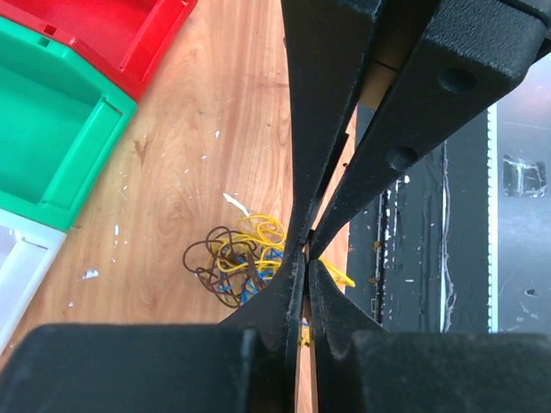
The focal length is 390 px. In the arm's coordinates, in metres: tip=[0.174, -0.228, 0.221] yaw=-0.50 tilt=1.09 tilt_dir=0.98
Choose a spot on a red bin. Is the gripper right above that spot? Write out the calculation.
Red bin: pixel (118, 31)
Where the gripper would land: (264, 282)
Error right in the picture ≈ -0.150 m
Error up in the picture ≈ 0.228 m
Picture right, in the arm's axes = (cos(yaw), sin(yaw)) = (cos(-0.50), sin(-0.50)) = (0.878, -0.479)
Picture up, in the arm's axes = (-sin(yaw), cos(yaw)) = (0.479, 0.878)
Move = error right · picture right + error up · picture up = -0.150 · (0.878, -0.479) + 0.228 · (0.479, 0.878) = (-0.022, 0.272) m
Goal = tip + move = (0.174, -0.228) + (-0.022, 0.272) = (0.152, 0.044) m
Length of the move = √((-0.022)² + 0.272²) = 0.273 m
Lined up (within 0.02 m)? 0.273 ≥ 0.02, so no
